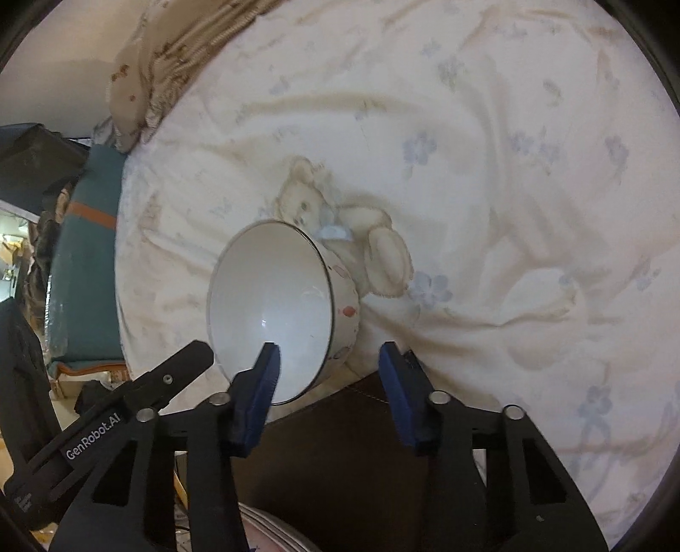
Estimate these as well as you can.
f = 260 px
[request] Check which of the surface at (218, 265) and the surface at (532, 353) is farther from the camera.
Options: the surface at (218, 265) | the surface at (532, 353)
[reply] the surface at (218, 265)
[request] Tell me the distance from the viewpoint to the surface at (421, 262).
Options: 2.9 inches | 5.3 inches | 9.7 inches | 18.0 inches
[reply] 5.3 inches
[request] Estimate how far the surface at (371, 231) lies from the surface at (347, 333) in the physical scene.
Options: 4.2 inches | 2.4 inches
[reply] 2.4 inches
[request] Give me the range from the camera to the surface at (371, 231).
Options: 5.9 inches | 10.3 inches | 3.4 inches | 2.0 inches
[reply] 5.9 inches
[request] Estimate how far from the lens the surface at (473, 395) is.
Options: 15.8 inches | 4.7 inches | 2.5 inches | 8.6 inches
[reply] 4.7 inches
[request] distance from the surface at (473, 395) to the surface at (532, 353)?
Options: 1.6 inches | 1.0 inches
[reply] 1.6 inches
